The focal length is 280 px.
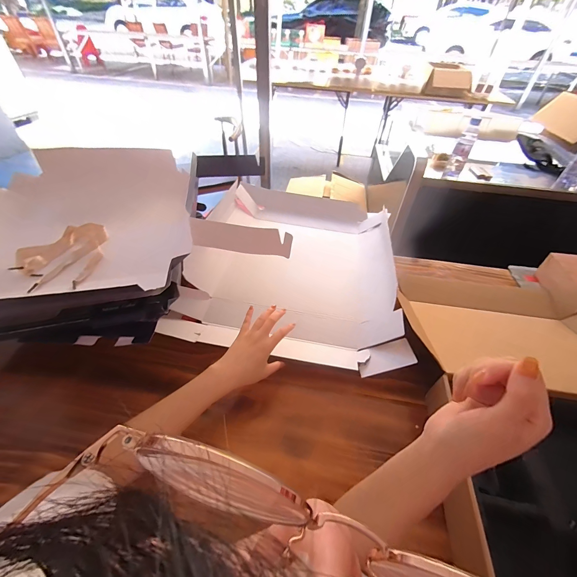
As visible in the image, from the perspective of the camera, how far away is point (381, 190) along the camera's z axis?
2.040 metres

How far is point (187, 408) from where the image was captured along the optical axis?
0.408 metres

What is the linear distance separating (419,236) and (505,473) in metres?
1.188

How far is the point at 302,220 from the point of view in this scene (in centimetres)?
96.9

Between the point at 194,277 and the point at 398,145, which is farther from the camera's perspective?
the point at 398,145

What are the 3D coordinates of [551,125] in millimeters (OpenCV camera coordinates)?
(1388, -860, 1469)

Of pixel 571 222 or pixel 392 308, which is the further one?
pixel 571 222

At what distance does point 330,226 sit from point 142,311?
0.674 metres

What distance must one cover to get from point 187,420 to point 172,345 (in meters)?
0.150

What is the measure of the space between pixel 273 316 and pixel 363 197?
179.1 cm

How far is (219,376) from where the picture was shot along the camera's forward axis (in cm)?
42.8

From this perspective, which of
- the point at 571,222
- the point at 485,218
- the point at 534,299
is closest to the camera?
the point at 534,299

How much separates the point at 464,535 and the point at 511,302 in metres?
0.590

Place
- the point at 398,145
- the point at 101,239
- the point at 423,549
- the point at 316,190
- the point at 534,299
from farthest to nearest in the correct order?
1. the point at 316,190
2. the point at 398,145
3. the point at 534,299
4. the point at 101,239
5. the point at 423,549

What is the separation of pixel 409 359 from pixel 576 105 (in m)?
1.766

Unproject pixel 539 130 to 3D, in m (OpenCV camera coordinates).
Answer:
(1.358, -0.854, 1.507)

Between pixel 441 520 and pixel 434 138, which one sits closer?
pixel 441 520

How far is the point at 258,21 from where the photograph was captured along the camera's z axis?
1.816 metres

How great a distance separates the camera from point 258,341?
1.532 ft

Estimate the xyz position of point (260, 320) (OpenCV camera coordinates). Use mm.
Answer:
(-49, 57, 493)

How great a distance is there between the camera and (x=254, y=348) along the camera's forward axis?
45.8 cm

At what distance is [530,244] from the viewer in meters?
1.270

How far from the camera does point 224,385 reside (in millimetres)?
428
